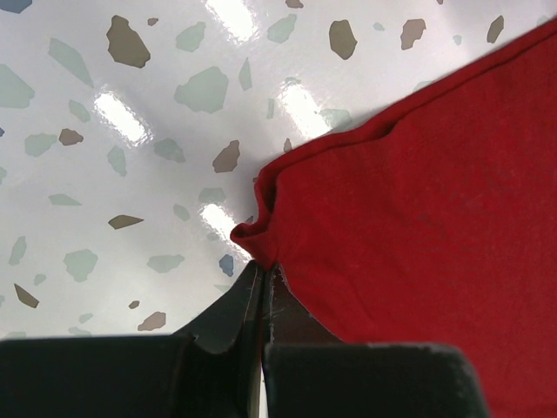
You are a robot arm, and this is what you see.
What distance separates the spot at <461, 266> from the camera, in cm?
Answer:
Around 24.3cm.
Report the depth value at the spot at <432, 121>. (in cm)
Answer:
Around 19.9cm.
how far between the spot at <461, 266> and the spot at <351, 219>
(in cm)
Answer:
Around 9.9cm.
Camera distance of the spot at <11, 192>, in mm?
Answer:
Around 175mm.
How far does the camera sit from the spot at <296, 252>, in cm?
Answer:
Around 20.7cm.
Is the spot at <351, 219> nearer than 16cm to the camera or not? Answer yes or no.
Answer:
No.
